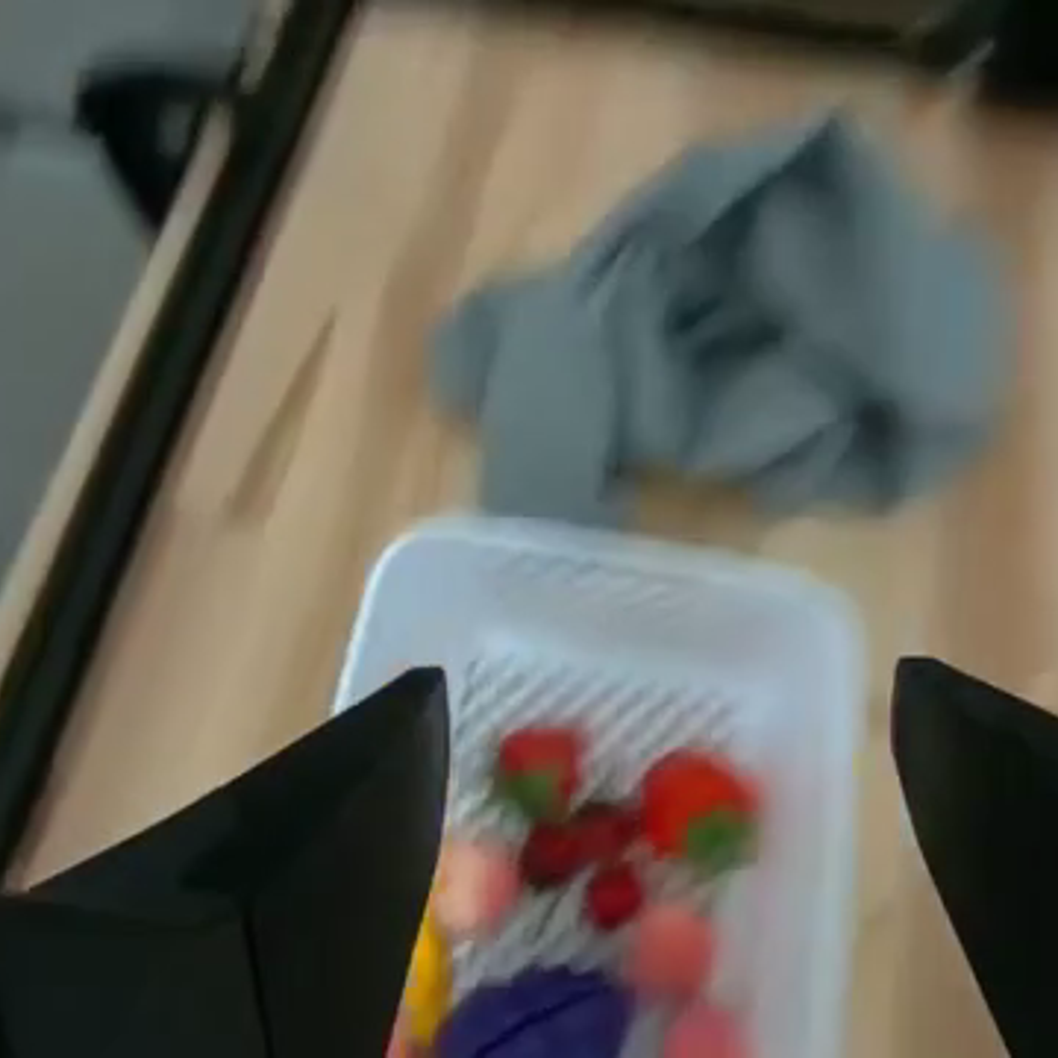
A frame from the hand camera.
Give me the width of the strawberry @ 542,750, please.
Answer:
1.2 inches.
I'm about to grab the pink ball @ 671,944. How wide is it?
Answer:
1.0 inches.
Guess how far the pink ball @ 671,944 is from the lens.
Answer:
12.2 inches.
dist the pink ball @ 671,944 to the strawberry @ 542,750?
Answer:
3.0 inches.
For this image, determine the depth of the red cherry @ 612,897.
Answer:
12.6 inches.
